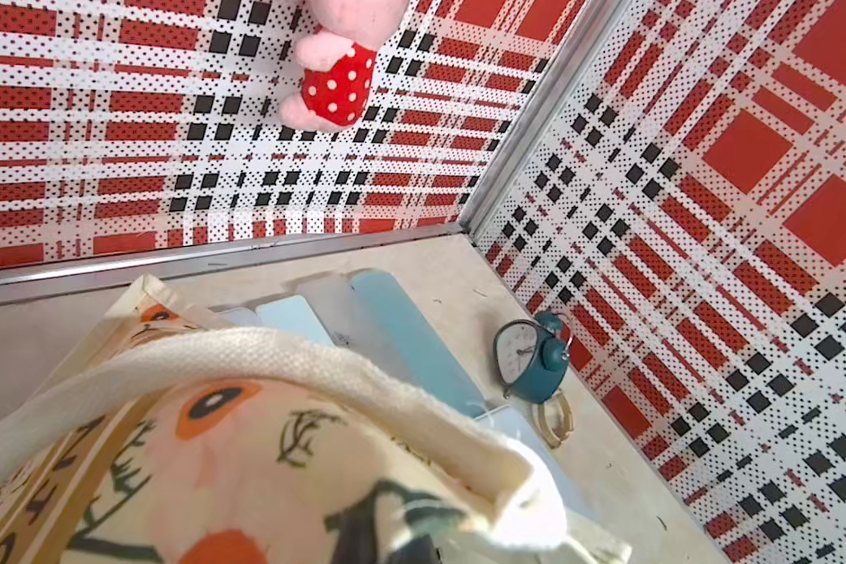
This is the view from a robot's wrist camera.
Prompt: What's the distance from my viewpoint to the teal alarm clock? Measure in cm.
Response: 67.1 cm.

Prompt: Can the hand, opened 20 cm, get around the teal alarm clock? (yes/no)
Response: Yes.

